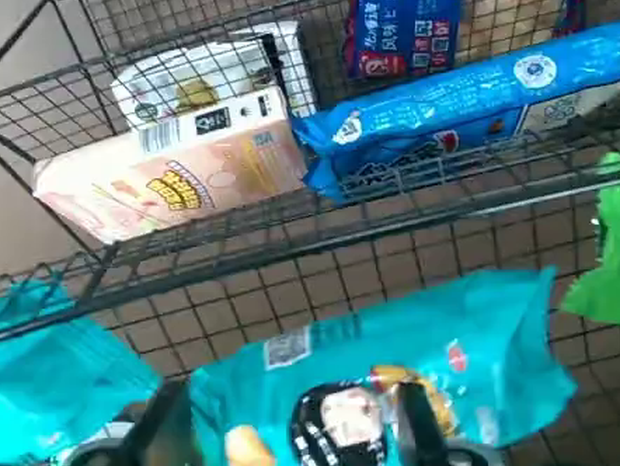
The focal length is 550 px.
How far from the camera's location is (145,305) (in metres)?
0.606

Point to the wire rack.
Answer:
(3,55)

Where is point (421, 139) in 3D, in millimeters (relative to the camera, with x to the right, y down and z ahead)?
(63, -53, 304)

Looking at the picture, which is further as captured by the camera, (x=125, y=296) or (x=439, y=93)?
(x=439, y=93)

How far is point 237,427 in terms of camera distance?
6.52 inches

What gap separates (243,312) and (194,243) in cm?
23.6

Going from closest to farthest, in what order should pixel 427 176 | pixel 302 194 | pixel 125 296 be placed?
1. pixel 125 296
2. pixel 427 176
3. pixel 302 194

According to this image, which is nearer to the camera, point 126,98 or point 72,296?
point 72,296

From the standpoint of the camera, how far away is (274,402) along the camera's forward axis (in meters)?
0.165

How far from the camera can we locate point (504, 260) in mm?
567

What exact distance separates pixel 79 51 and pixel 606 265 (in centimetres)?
46.2

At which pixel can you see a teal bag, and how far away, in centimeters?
(368, 411), 16.0 centimeters

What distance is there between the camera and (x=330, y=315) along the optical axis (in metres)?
0.597

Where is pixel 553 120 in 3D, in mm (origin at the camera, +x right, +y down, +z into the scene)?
(141, -66, 307)

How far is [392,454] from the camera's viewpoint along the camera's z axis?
0.533 ft

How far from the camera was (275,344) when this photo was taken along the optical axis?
18.3 cm

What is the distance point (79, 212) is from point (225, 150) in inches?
4.04

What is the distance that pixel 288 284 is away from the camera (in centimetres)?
57.8

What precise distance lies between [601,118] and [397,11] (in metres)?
0.170
